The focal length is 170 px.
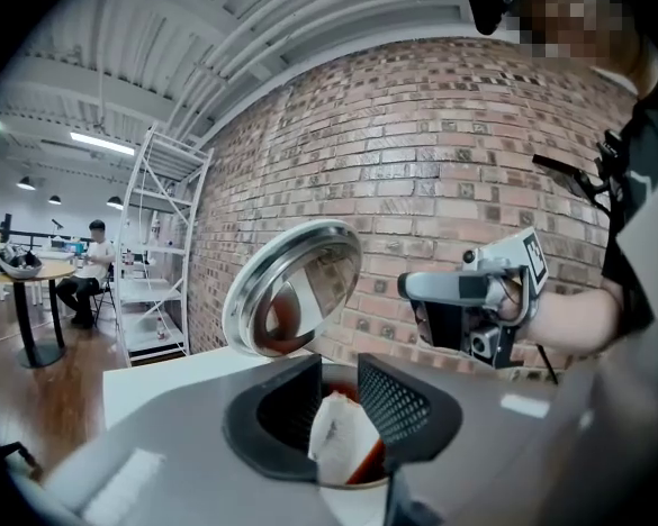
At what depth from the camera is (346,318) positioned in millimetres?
527

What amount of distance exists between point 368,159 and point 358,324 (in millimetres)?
555

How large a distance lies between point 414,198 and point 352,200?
19.8 centimetres

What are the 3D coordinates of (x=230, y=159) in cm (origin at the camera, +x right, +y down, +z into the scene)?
(-74.2, -78.0, 105.7)

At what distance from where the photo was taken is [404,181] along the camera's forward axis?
465 millimetres

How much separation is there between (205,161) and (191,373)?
5.465 ft

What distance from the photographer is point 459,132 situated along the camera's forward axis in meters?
0.376

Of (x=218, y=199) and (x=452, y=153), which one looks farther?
(x=218, y=199)

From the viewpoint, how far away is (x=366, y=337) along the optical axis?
1.612 feet

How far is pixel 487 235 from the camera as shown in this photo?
13.57 inches

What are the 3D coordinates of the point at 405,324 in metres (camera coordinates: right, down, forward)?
(0.216, 0.174, 0.440)

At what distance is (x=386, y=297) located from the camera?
0.473 meters

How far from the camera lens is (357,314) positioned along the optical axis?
513 mm

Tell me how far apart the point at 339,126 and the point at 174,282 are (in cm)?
214.3

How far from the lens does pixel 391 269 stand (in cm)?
47.1

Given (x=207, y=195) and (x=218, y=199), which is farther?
(x=207, y=195)

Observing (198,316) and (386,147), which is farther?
(198,316)
